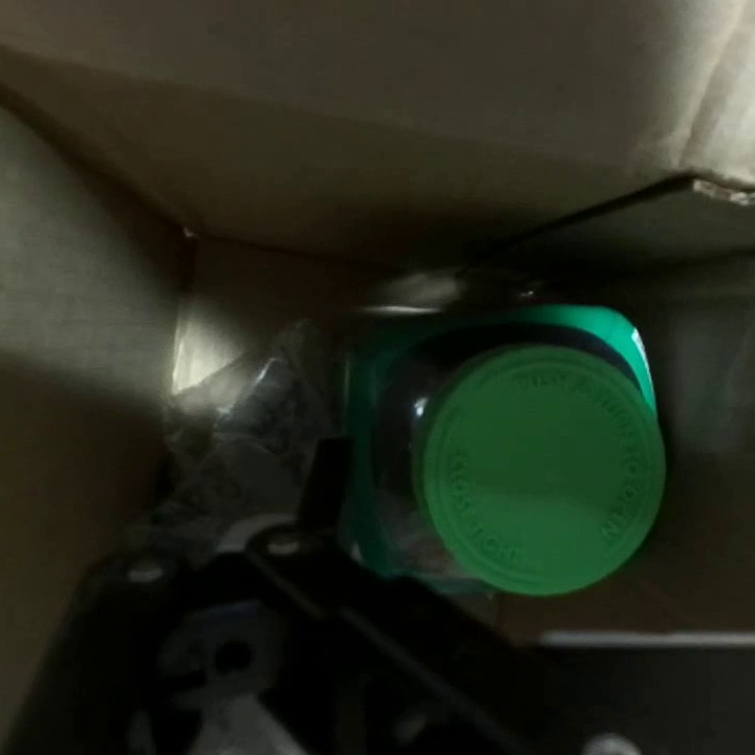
- Estimate the real-world distance between the green lid at pixel (541, 452) and the cardboard box at pixel (640, 150).
[a] 2.8 inches
[b] 1.3 inches
- a
- The green lid at pixel (541, 452): how wide?
[a] 2.2 inches
[b] 4.2 inches
- a
- Which is at less depth: the cardboard box at pixel (640, 150) or the green lid at pixel (541, 452)?
[a] the cardboard box
[b] the green lid
- a
- Quick one: depth of the green-lidded container at pixel (499, 402)?
[a] 6.7 inches
[b] 3.5 inches
- a
